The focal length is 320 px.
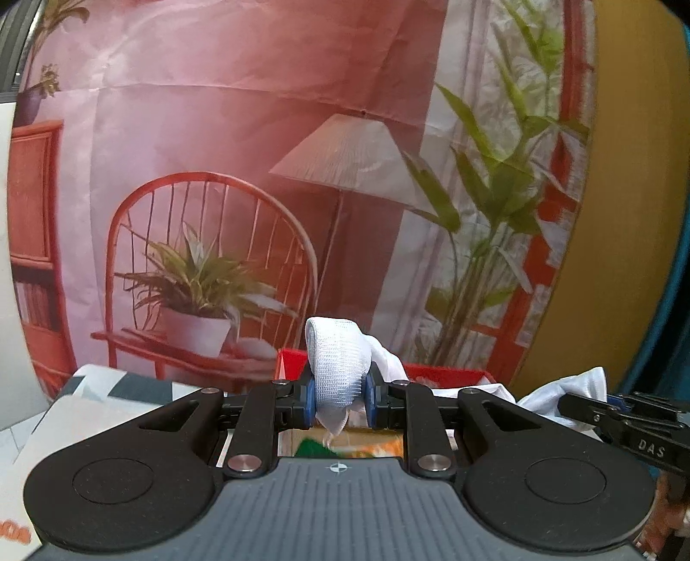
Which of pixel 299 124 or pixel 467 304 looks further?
pixel 467 304

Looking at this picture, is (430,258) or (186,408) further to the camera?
(430,258)

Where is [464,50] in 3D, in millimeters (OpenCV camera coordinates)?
(209, -397, 395)

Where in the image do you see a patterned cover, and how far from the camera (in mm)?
(142, 388), 405 mm

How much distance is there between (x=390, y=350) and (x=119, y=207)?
55.6 centimetres

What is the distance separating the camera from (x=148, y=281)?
49.6 centimetres

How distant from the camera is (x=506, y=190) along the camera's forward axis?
1.623 feet

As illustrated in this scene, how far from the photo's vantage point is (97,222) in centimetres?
44.3

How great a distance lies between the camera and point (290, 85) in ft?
1.328

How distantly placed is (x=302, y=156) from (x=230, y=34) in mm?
241

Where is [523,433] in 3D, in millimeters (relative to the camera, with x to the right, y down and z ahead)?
(44, 35, 62)

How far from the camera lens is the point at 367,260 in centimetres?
52.4

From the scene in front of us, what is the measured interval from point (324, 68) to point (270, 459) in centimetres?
49.8

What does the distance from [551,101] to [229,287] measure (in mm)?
687

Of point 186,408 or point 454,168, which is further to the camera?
point 454,168

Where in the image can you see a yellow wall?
[625,215]

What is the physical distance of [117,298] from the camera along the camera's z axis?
0.500 m

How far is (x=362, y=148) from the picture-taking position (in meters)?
0.453

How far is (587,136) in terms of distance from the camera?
45.4 centimetres
